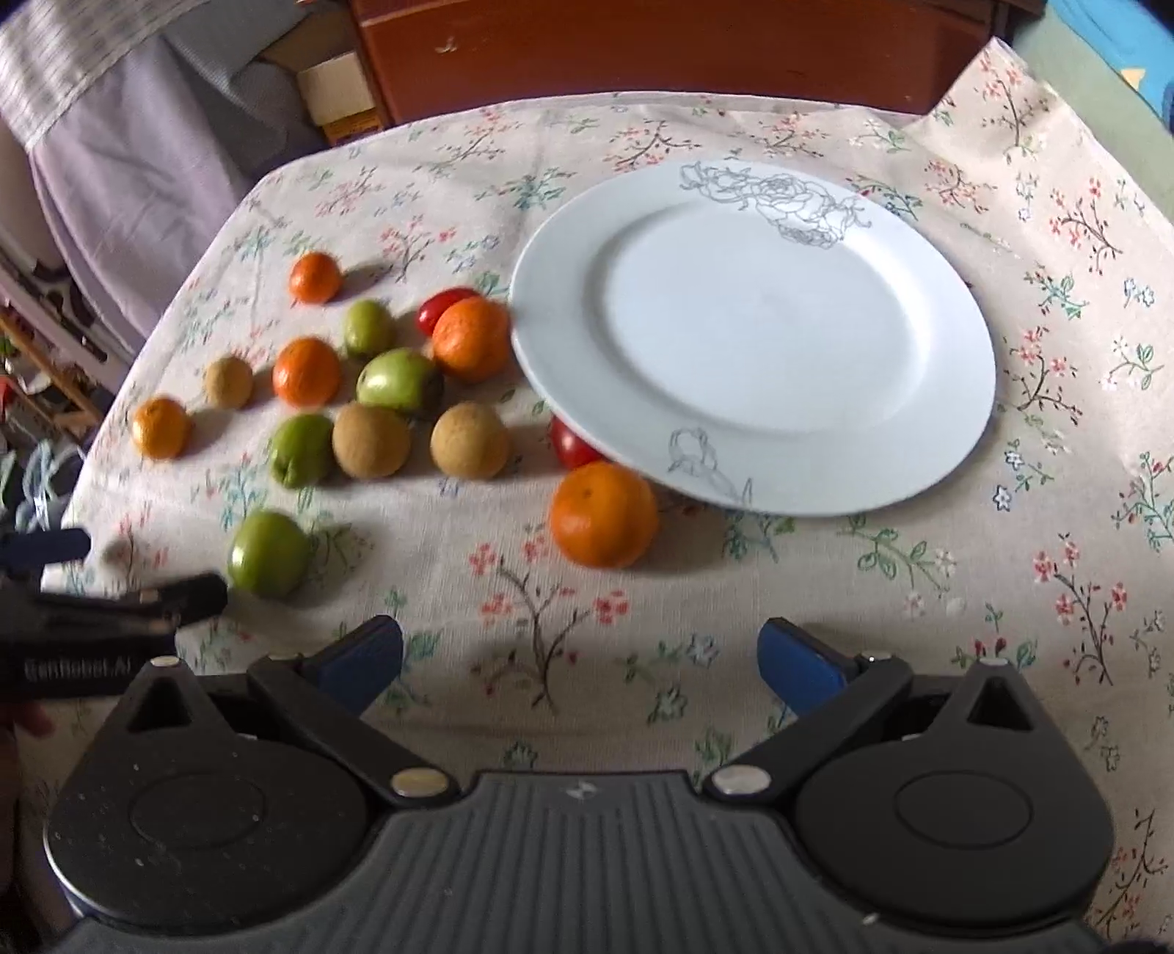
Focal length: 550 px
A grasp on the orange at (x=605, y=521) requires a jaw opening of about 32 mm.
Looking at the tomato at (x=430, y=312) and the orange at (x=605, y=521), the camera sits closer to the orange.
